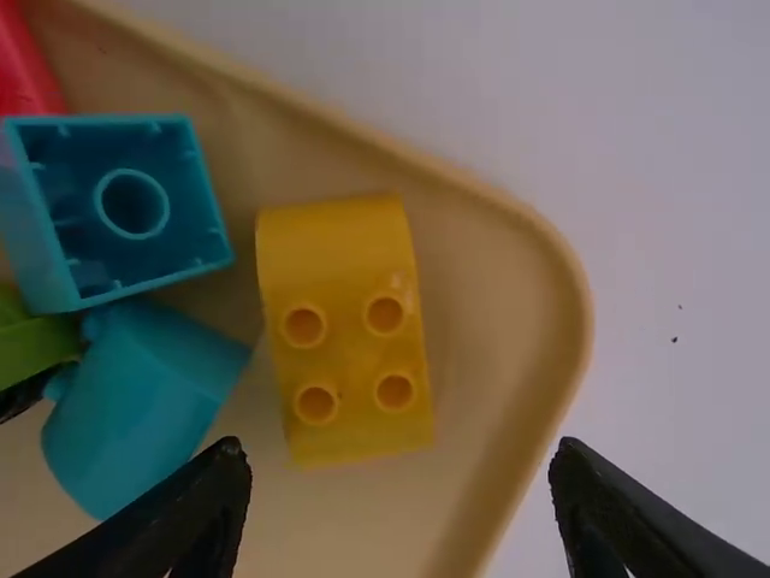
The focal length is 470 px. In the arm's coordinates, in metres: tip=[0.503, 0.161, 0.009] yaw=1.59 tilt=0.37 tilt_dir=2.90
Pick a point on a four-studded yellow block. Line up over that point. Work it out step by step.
Four-studded yellow block: at (355, 338)
Where the gripper would land: (394, 450)
Offset right in the image ≈ -0.009 m
Offset up in the image ≈ 0.025 m
Image right, in the arm's axes = (cos(yaw), sin(yaw)) = (cos(1.59), sin(1.59)) = (-0.019, 1.000)
Image up, in the arm's axes = (-sin(yaw), cos(yaw)) = (-1.000, -0.019)
Move = offset right × image right + offset up × image up = -0.009 × (-0.019, 1.000) + 0.025 × (-1.000, -0.019) = (-0.025, -0.009) m
Target = tip + move = (0.503, 0.161) + (-0.025, -0.009) = (0.478, 0.152) m
Distance to move = √((-0.025)² + (-0.009)²) = 0.027 m
Lined up before moving (within 0.02 m)? 0.027 ≥ 0.02, so no
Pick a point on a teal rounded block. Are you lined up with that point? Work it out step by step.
Teal rounded block: at (146, 399)
Where the gripper would land: (394, 450)
Offset right in the image ≈ -0.049 m
Offset up in the image ≈ 0.015 m
Image right, in the arm's axes = (cos(yaw), sin(yaw)) = (cos(1.59), sin(1.59)) = (-0.019, 1.000)
Image up, in the arm's axes = (-sin(yaw), cos(yaw)) = (-1.000, -0.019)
Move = offset right × image right + offset up × image up = -0.049 × (-0.019, 1.000) + 0.015 × (-1.000, -0.019) = (-0.014, -0.049) m
Target = tip + move = (0.503, 0.161) + (-0.014, -0.049) = (0.489, 0.112) m
Distance to move = √((-0.014)² + (-0.049)²) = 0.051 m
Lined up (within 0.02 m)? 0.051 ≥ 0.02, so no
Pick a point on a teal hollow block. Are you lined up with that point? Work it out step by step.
Teal hollow block: at (134, 211)
Where the gripper would land: (394, 450)
Offset right in the image ≈ -0.052 m
Offset up in the image ≈ 0.051 m
Image right, in the arm's axes = (cos(yaw), sin(yaw)) = (cos(1.59), sin(1.59)) = (-0.019, 1.000)
Image up, in the arm's axes = (-sin(yaw), cos(yaw)) = (-1.000, -0.019)
Move = offset right × image right + offset up × image up = -0.052 × (-0.019, 1.000) + 0.051 × (-1.000, -0.019) = (-0.050, -0.053) m
Target = tip + move = (0.503, 0.161) + (-0.050, -0.053) = (0.453, 0.108) m
Distance to move = √((-0.050)² + (-0.053)²) = 0.073 m
Lined up (within 0.02 m)? 0.073 ≥ 0.02, so no
